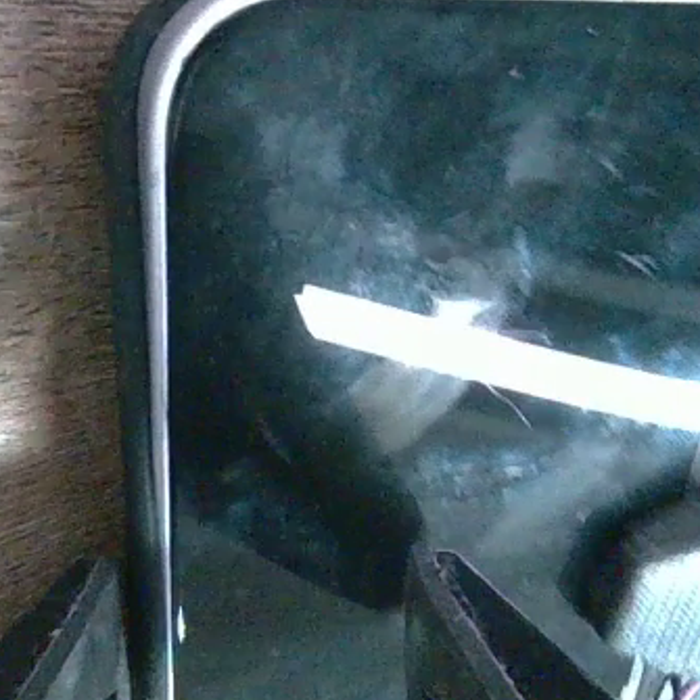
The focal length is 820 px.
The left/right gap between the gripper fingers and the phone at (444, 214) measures 1.7 centimetres to the right.
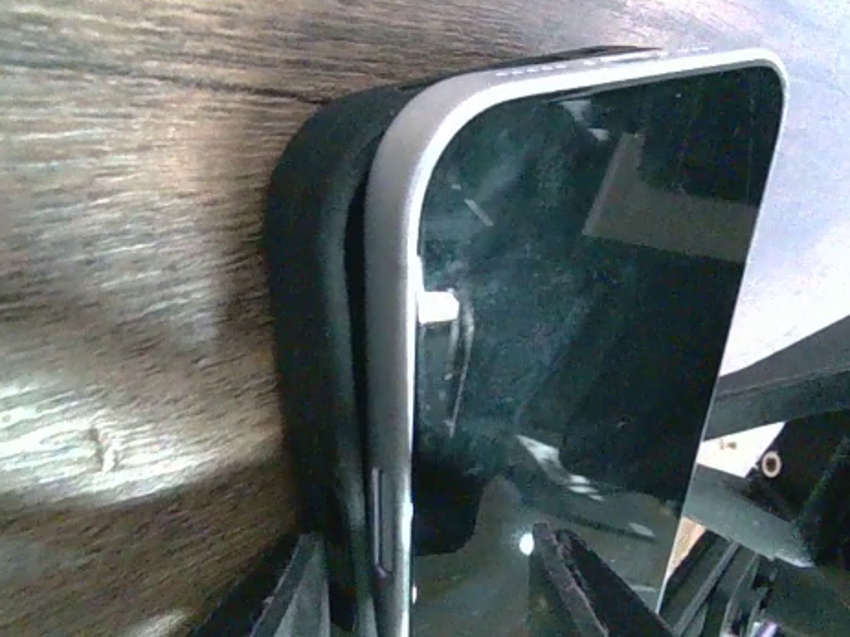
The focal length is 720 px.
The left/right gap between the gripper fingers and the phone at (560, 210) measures 1.6 centimetres to the right.
